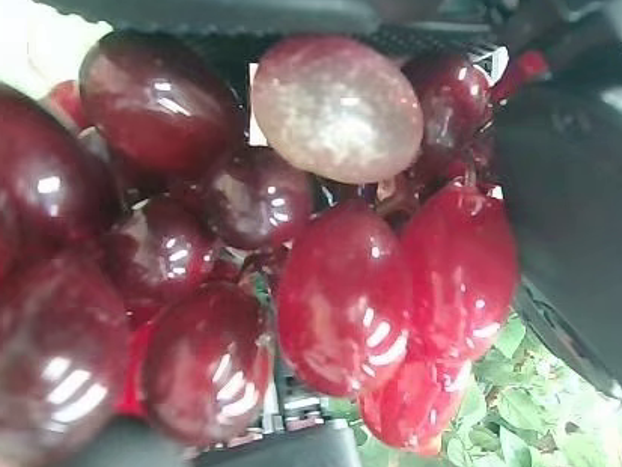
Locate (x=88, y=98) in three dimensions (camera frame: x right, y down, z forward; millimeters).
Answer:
(-35, -21, 70)

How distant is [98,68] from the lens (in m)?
0.068

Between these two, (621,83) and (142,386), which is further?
(142,386)

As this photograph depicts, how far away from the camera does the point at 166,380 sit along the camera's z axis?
7.5 centimetres

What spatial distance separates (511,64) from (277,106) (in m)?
0.035

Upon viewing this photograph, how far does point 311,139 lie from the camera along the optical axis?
2.64 inches

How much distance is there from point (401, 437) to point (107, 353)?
4.9cm

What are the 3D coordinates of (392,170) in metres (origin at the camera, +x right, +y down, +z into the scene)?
(0.013, -0.010, 0.072)

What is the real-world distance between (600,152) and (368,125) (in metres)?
0.030

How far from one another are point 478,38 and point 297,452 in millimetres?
110

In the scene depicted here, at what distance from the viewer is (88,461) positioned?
2.61 inches

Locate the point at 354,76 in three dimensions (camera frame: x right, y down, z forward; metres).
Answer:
(0.006, -0.023, 0.065)

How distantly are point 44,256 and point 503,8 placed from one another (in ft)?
0.239

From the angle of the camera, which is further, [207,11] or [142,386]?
[142,386]

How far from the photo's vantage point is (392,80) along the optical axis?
2.65 inches

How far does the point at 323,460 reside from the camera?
0.419 ft

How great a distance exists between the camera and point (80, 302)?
6.3cm

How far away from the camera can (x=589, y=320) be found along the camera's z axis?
6.8cm

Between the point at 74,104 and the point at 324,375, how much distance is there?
2.37 inches

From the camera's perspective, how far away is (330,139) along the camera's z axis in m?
0.067
